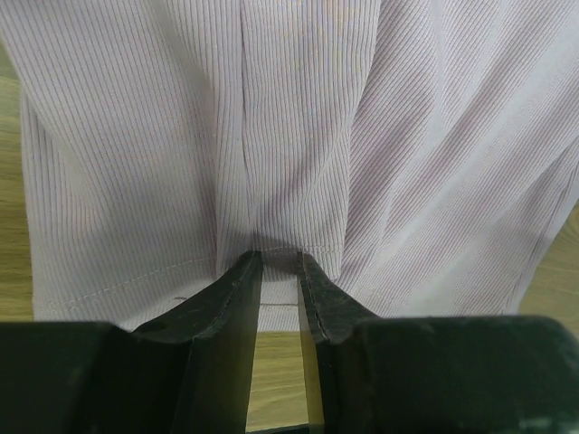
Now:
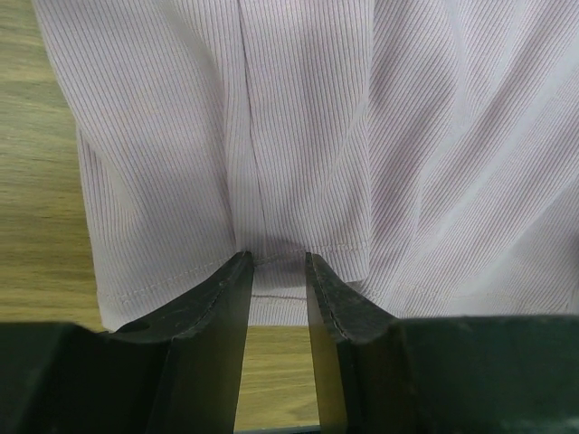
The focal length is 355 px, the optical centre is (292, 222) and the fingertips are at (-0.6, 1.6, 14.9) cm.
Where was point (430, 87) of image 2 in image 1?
[410, 100]
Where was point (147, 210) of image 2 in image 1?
[109, 207]
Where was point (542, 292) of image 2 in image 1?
[482, 298]
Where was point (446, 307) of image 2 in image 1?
[399, 313]
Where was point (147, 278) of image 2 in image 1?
[101, 281]
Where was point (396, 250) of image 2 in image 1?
[361, 256]
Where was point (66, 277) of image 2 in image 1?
out of view
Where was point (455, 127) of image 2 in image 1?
[427, 141]
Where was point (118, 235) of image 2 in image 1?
[71, 234]
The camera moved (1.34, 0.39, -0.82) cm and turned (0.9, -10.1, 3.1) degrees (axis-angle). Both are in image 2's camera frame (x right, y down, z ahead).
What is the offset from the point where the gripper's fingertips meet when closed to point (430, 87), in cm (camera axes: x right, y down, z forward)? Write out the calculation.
Same point in image 1: (410, 100)
Lens distortion: small
Without the rotation = (410, 100) rotated by (-0.9, 10.1, -3.1) degrees = (476, 89)
Parallax in x = 476 - 430 = 46 px
Pixels from centre = 476 - 292 = 184 px
Depth = (focal length * move right - pixels from centre * move ahead) / parallax = (355 * 1.34 - 184 * (-0.82)) / 46 = (475.7 - (-150.88)) / 46 = 626.58 / 46 = 13.6 cm
Right of the camera = (x - centre x) * depth / focal length = (430 - 292) * 13.6 / 355 = 5.3 cm
Down from the camera = (y - centre y) * depth / focal length = (87 - 222) * 13.6 / 355 = -5.2 cm
Offset = (right, down, depth) - fingertips = (5.3, -5.2, 13.6) - (-0.6, 1.6, 14.9) = (5.9, -6.8, -1.3) cm
Would closing now pinch that exact spot? no
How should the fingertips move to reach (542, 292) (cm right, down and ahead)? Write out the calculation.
Same point in image 1: (482, 298)
Lens distortion: small
Without the rotation = (482, 298) rotated by (-0.9, 10.1, -3.1) degrees = (578, 300)
Parallax in x = 578 - 542 = 36 px
Pixels from centre = 578 - 292 = 286 px
Depth = (focal length * move right - pixels from centre * move ahead) / parallax = (355 * 1.34 - 286 * (-0.82)) / 36 = (475.7 - (-234.52)) / 36 = 710.22 / 36 = 19.7 cm
Right of the camera ~ 14.1 cm
Down from the camera ~ 4.0 cm
Offset = (right, down, depth) - fingertips = (14.1, 4.0, 19.7) - (-0.6, 1.6, 14.9) = (14.7, 2.4, 4.8) cm
Would closing now pinch that exact spot? no
